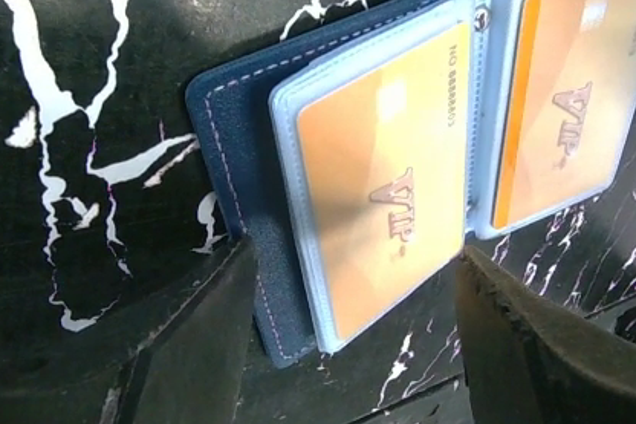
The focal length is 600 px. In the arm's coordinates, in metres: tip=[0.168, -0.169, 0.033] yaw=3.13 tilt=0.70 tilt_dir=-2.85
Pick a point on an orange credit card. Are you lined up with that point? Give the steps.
Orange credit card: pixel (381, 141)
Spot straight below the gripper: (335, 236)
Offset right in the picture ~ 0.015 m
Offset up in the picture ~ 0.022 m
Picture right, in the arm's axes = (cos(yaw), sin(yaw)) = (cos(3.13), sin(3.13)) = (-1.000, 0.012)
Picture up, in the arm's axes = (-sin(yaw), cos(yaw)) = (-0.012, -1.000)
Move = offset right * picture right + offset up * picture up = 0.015 * (-1.000, 0.012) + 0.022 * (-0.012, -1.000) = (-0.015, -0.022) m
New position = tip + move = (0.168, -0.169) + (-0.015, -0.022) = (0.153, -0.191) m
Length of the move = sqrt((-0.015)**2 + (-0.022)**2) = 0.027 m
Lined up (within 0.02 m)? 0.027 >= 0.02, so no
